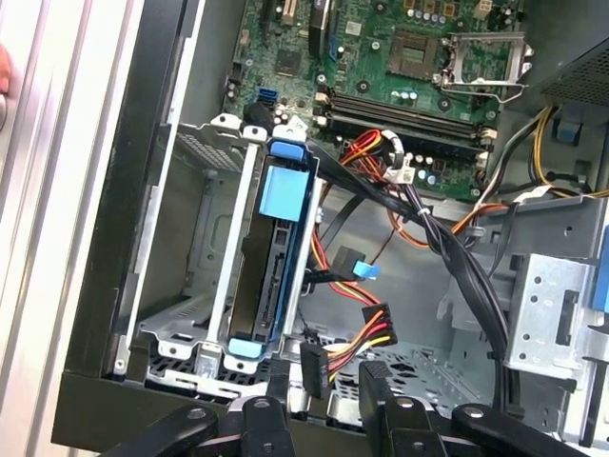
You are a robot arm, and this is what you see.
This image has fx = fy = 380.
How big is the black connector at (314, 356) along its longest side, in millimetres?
26 millimetres
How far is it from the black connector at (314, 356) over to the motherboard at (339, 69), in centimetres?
26.5 centimetres
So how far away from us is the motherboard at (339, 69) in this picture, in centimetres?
34.0 centimetres
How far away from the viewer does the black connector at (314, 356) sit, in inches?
6.8 inches
